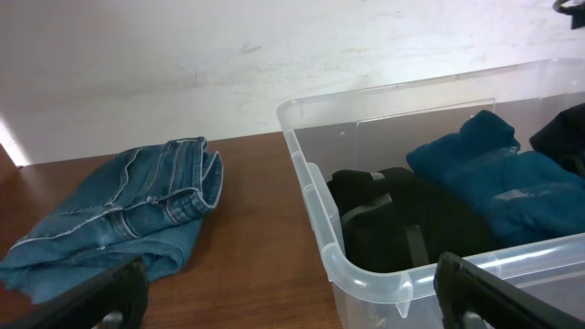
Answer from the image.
(1) Counting pixel columns from the left edge, does the dark garment at pixel (x=559, y=140) come before the middle column?
a. yes
b. no
Solution: b
(2) Suppose the arm on whichever side of the frame is closer handles the blue garment at pixel (x=137, y=206). Is that the left-side arm?
a. no
b. yes
Solution: b
